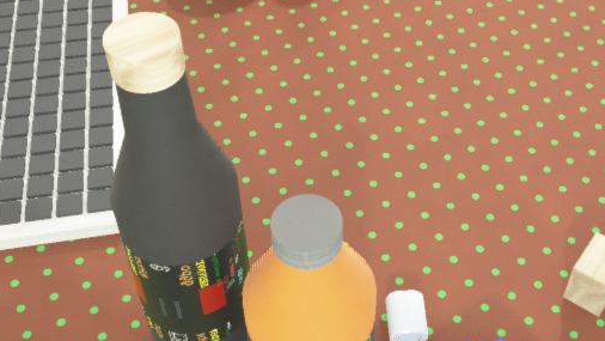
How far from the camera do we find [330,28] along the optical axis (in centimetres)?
70.5

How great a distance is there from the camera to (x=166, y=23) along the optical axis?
35.4cm

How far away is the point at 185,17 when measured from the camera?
2.355 feet

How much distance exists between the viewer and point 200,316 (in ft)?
1.486

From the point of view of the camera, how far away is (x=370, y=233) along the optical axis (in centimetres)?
56.8

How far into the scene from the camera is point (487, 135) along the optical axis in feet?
2.038

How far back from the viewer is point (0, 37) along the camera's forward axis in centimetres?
68.0

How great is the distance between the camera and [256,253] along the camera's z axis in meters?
0.561

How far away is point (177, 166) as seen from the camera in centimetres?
38.4
